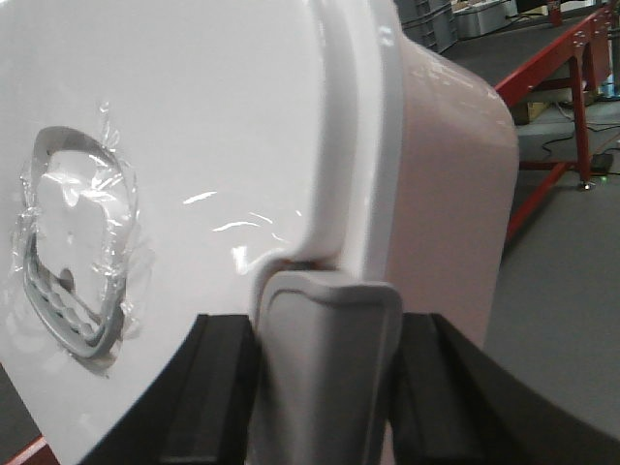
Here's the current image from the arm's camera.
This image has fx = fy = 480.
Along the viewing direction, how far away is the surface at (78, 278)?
230mm
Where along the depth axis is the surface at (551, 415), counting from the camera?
72mm
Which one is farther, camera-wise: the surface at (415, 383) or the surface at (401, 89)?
the surface at (401, 89)
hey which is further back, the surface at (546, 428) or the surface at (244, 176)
the surface at (244, 176)
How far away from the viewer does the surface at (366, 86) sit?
124mm
